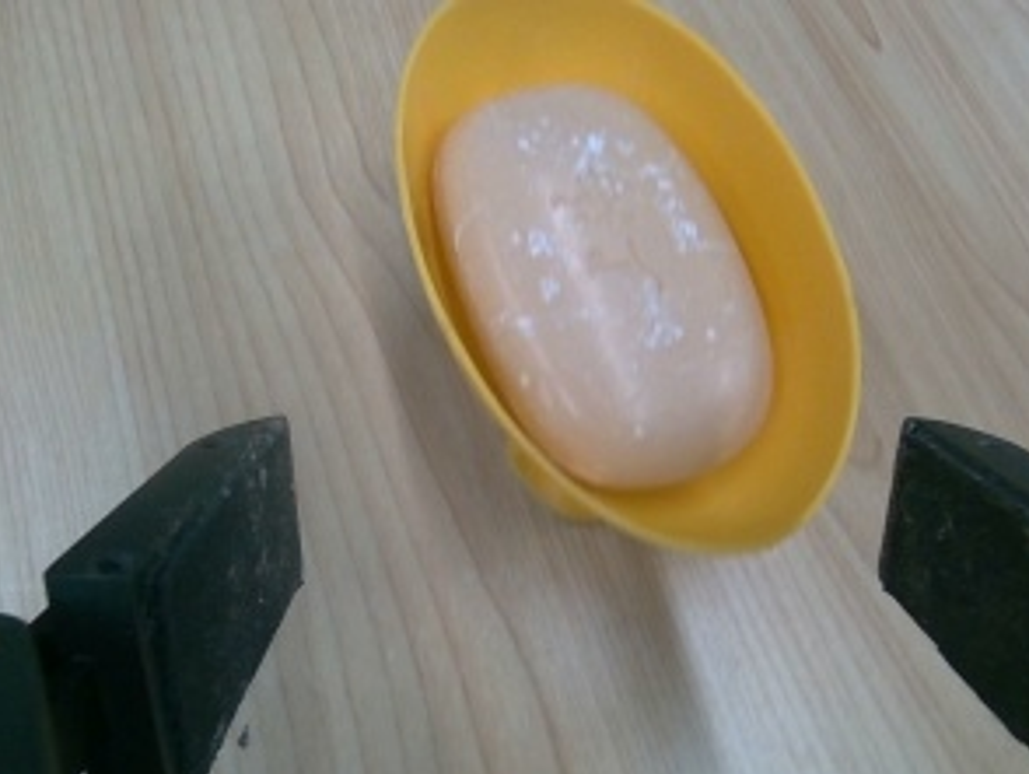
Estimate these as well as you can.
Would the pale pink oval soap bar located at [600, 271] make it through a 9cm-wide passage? Yep
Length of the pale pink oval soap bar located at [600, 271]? About 8.3cm
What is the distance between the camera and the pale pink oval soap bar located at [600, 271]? About 14.0cm
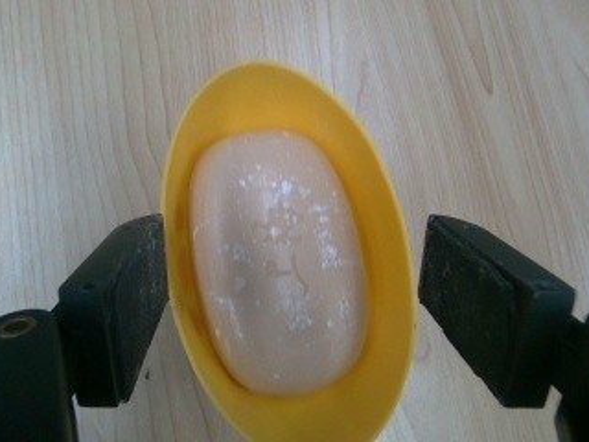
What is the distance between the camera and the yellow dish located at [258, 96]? About 13.9cm
